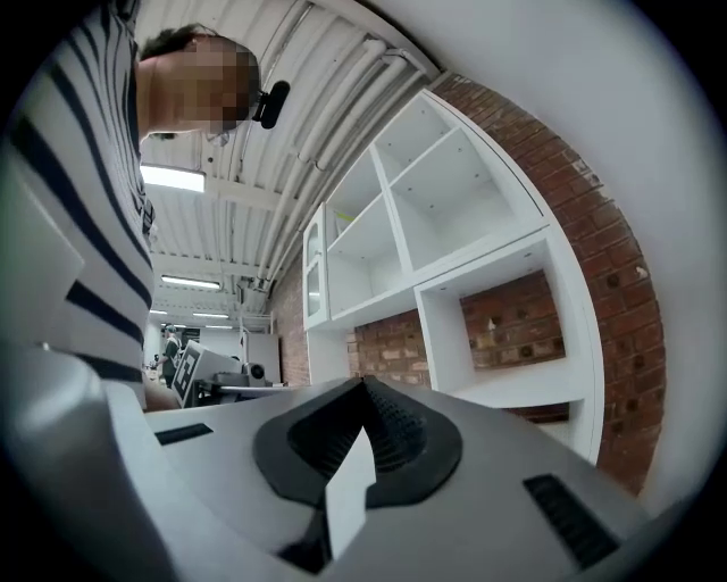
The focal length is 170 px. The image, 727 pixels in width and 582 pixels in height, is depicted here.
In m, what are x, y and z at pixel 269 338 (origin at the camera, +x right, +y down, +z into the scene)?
(-1.462, 0.736, 2.427)

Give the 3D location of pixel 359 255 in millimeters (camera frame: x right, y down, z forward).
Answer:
(-22, -173, 828)

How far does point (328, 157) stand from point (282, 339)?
98.82 inches

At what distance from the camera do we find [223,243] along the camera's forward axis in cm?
225.8

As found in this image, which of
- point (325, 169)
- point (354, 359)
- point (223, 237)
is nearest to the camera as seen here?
point (354, 359)

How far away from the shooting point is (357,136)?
1035 millimetres

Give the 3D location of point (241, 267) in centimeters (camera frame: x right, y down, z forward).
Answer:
(-240.6, -45.2, 294.6)

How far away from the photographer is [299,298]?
2.004 meters

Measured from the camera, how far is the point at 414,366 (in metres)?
0.693

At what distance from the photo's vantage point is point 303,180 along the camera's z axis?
1526 millimetres

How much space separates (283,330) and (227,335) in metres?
2.577

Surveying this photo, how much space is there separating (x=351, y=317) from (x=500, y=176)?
630mm

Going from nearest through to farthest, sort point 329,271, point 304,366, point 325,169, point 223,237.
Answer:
point 329,271 < point 325,169 < point 304,366 < point 223,237

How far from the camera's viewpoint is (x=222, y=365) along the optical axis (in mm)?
145

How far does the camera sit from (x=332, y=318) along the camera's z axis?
2.186 ft

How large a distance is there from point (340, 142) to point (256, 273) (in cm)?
300.2

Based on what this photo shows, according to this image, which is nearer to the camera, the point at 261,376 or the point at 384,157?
the point at 261,376

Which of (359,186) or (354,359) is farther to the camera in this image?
(354,359)

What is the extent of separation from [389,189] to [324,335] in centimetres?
77.5

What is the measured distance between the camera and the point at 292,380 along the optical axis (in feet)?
6.579

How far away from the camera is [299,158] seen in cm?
109.5

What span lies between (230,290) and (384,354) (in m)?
3.995

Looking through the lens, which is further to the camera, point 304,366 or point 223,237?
point 223,237
